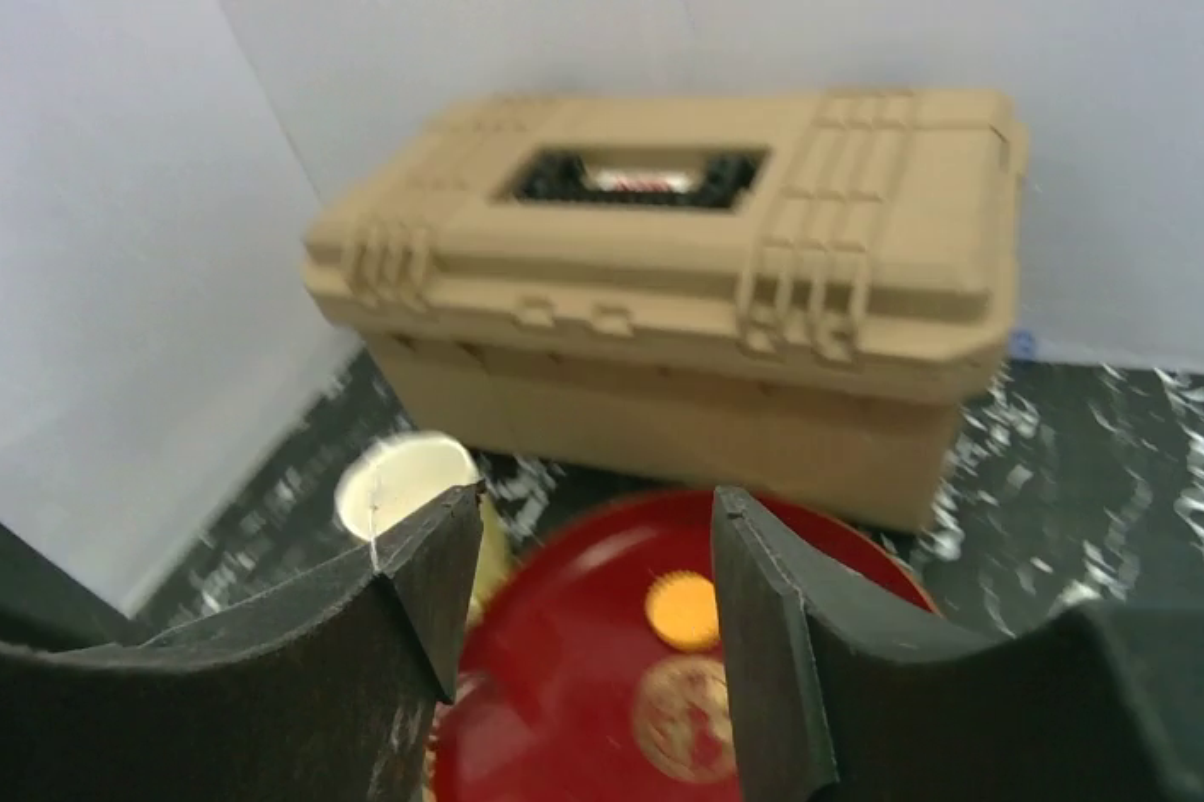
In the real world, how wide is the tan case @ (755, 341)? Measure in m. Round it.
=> 0.26 meters
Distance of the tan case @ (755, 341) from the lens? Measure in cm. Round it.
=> 38 centimeters
